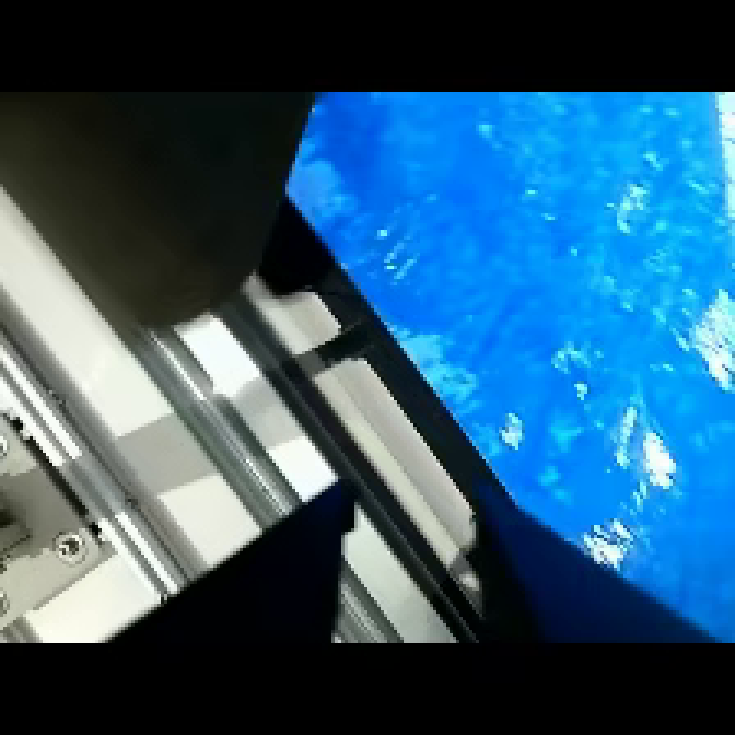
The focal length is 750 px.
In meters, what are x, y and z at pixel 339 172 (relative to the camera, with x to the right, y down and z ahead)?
(0.010, -0.111, 0.355)

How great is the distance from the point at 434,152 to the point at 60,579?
0.306 meters

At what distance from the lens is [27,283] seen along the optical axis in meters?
0.408

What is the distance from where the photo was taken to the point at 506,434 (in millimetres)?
362

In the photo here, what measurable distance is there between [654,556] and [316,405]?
178 millimetres

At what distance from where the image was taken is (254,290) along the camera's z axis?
38.0 centimetres

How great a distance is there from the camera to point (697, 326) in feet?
1.087

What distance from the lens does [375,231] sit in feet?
1.174

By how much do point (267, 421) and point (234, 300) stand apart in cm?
6.5

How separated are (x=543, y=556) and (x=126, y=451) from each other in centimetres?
32.2

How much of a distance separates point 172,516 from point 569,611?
0.331m

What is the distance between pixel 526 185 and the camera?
1.107ft

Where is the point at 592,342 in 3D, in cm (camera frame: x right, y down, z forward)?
(12.5, -3.0, 34.4)

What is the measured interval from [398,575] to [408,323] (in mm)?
132

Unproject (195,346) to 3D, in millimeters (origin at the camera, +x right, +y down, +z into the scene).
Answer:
(-65, -33, 395)

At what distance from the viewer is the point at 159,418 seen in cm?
40.6

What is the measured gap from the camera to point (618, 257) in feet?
1.096

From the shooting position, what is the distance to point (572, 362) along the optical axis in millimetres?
348
